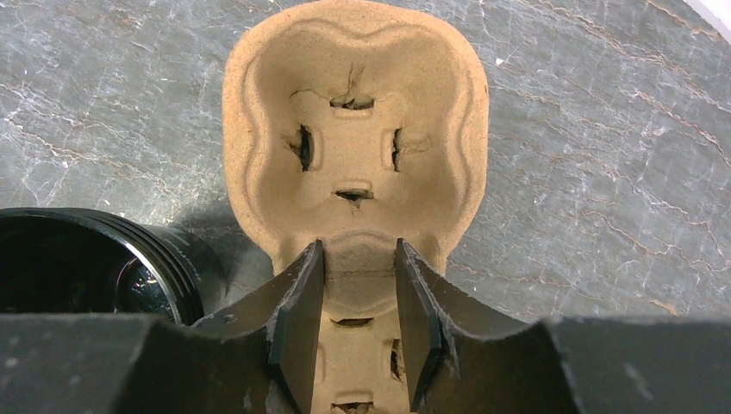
- Depth of the brown pulp cup-carrier tray near (354, 130) from the viewer? Answer in a sentence.
- It's 0.183 m away.
- For the brown pulp cup-carrier tray near (354, 130), what's the left/right correction for the gripper? Reply in plain English.
- Roughly 0.003 m to the left for the brown pulp cup-carrier tray near (354, 130).
